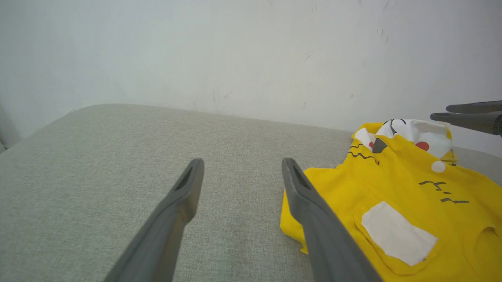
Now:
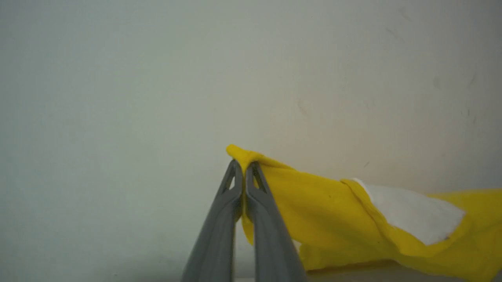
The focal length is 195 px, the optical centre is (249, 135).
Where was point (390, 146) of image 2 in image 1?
[319, 38]
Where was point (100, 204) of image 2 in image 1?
[121, 57]
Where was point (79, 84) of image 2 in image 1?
out of view
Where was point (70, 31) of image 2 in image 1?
out of view
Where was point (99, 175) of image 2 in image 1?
[124, 30]
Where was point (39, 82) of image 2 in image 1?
out of view
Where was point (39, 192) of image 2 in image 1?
[77, 41]
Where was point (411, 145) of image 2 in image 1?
[333, 39]
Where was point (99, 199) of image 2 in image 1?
[120, 52]
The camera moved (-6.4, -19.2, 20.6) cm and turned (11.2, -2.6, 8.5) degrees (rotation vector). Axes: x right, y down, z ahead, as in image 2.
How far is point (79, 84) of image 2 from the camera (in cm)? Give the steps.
Match in image 1: out of view, so can't triangulate
Depth ≈ 27.5 cm
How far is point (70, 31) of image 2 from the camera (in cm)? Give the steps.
Match in image 1: out of view, so can't triangulate
Depth ≈ 24.9 cm
